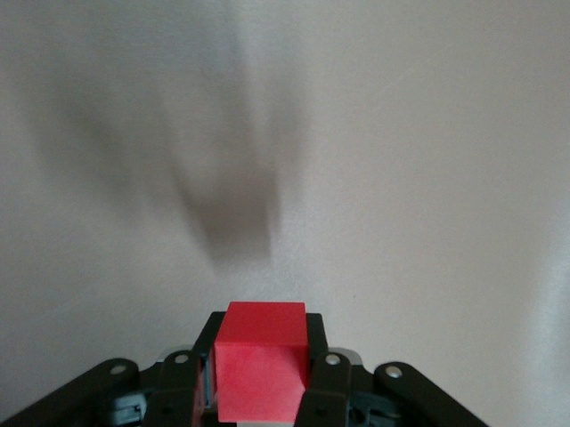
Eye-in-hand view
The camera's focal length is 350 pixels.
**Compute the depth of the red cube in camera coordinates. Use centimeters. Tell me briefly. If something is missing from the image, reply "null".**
Estimated at 13.5 centimeters.

